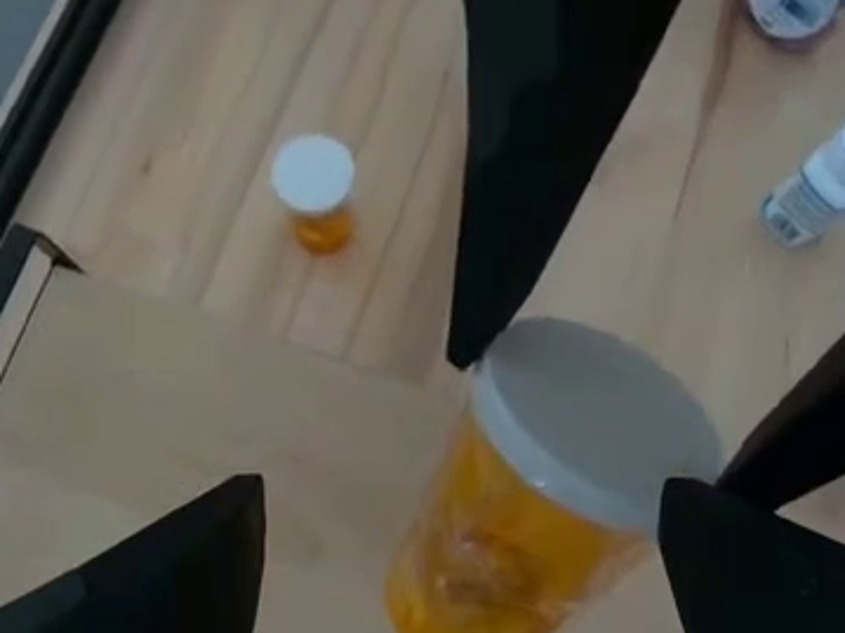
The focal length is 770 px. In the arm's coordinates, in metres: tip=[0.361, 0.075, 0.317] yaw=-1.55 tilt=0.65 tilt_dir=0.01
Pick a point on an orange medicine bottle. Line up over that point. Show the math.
Orange medicine bottle: pixel (526, 532)
Going straight down, the gripper lands at: (462, 541)
Gap right in the image ≈ 0.010 m
Gap up in the image ≈ 0.001 m
Image right, in the arm's axes = (cos(yaw), sin(yaw)) = (cos(-1.55), sin(-1.55)) = (0.021, -1.000)
Image up, in the arm's axes = (-sin(yaw), cos(yaw)) = (1.000, 0.021)
Move = gap right × image right + gap up × image up = 0.010 × (0.021, -1.000) + 0.001 × (1.000, 0.021) = (0.001, -0.010) m
Goal = tip + move = (0.361, 0.075) + (0.001, -0.010) = (0.362, 0.065) m
Length of the move = √(0.001² + (-0.010)²) = 0.010 m
Lined up before moving (within 0.02 m)? 0.010 < 0.02, so yes
